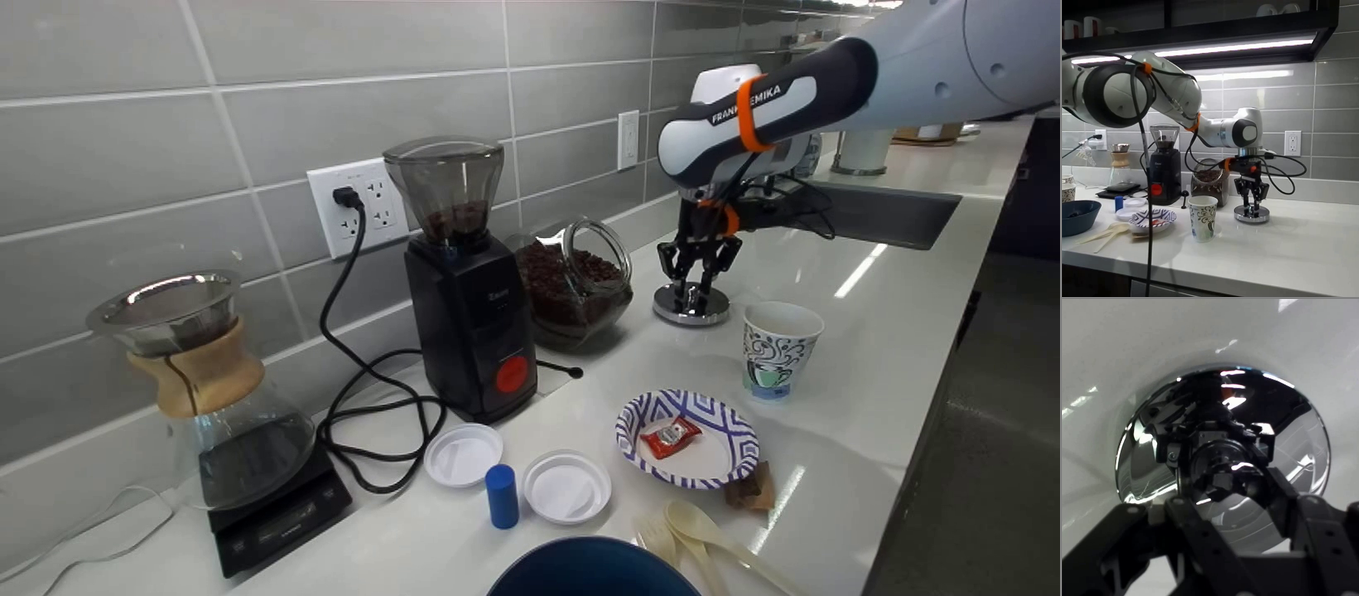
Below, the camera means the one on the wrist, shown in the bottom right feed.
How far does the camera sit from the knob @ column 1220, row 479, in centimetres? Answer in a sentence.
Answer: The estimated depth of the knob @ column 1220, row 479 from the camera is 15.3cm.
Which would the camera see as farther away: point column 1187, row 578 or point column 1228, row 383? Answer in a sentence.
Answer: Of point column 1187, row 578 and point column 1228, row 383, the one sitting further away is point column 1228, row 383.
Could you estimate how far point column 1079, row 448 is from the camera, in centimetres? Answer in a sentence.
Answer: From the lens, point column 1079, row 448 is about 19.3cm away.
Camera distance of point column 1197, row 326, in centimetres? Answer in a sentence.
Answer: Point column 1197, row 326 sits 17.3cm from the camera.
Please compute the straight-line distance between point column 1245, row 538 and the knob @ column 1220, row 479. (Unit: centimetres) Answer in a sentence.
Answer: Going straight from point column 1245, row 538 to the knob @ column 1220, row 479 covers 6.9cm.
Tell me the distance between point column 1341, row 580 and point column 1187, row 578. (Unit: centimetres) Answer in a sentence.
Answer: Point column 1341, row 580 and point column 1187, row 578 sit about 4.1cm from each other.
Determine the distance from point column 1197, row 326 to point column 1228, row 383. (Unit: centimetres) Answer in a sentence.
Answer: In the real scene, point column 1197, row 326 and point column 1228, row 383 are separated by 3.7cm, point to point.
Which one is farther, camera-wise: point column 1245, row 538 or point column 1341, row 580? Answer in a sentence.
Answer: Between point column 1341, row 580 and point column 1245, row 538, the one that lies farther from the camera is point column 1245, row 538.
